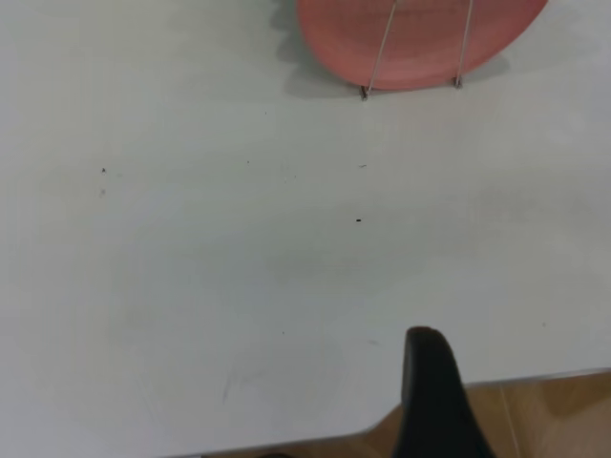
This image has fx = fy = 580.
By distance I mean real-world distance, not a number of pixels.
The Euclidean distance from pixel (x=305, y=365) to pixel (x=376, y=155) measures 19 centimetres.
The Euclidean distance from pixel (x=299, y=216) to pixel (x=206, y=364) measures 14 centimetres.
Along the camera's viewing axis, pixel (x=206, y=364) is 42 centimetres out.
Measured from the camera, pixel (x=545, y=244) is 46 centimetres away.
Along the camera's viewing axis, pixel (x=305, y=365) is 42 centimetres out.
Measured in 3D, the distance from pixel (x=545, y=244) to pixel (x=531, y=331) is 7 centimetres.
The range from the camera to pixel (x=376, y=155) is 49 centimetres.
